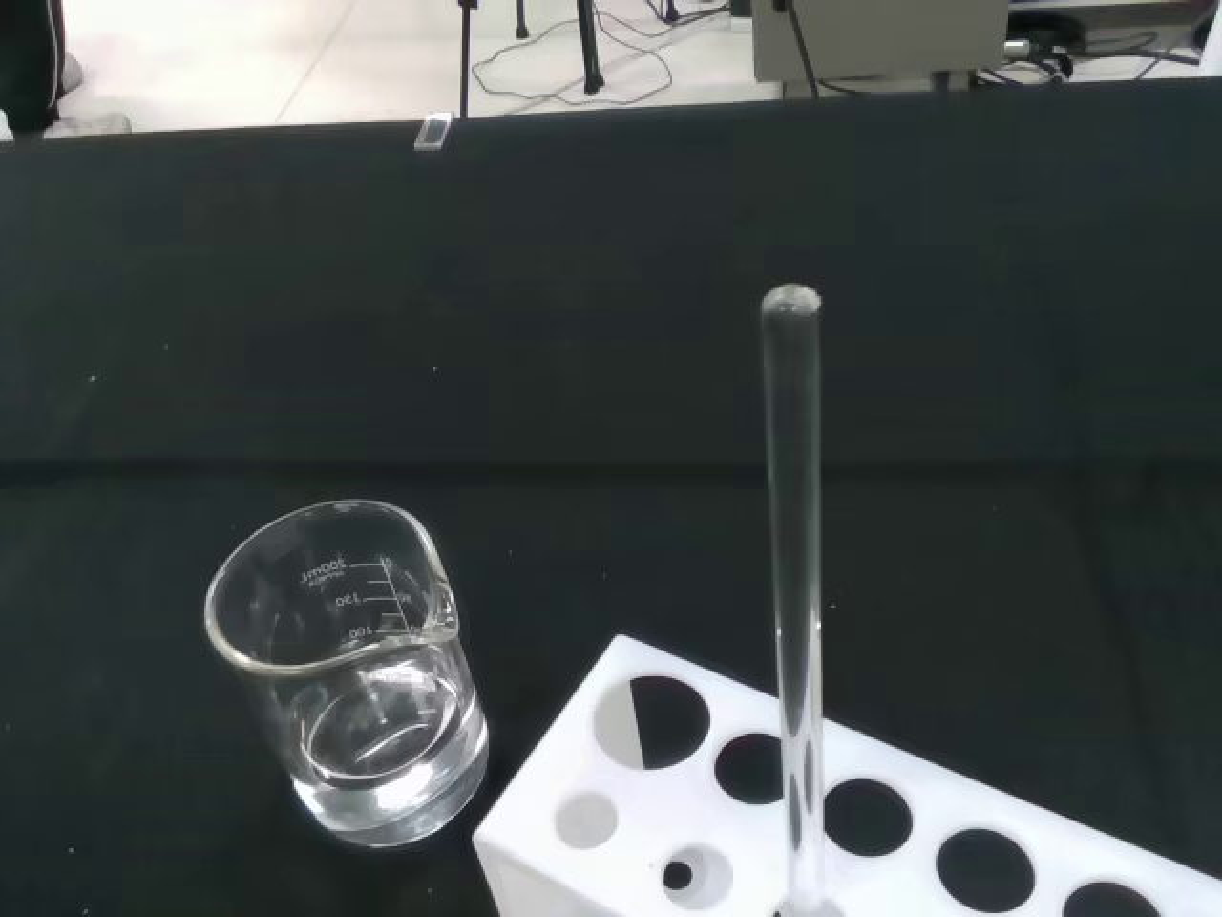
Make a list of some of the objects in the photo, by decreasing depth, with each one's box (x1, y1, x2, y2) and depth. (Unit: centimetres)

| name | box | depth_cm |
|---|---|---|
| glass beaker | [204, 501, 487, 846] | 39.3 |
| white test tube rack | [474, 636, 1222, 917] | 28.8 |
| glass test tube | [762, 285, 825, 917] | 16.3 |

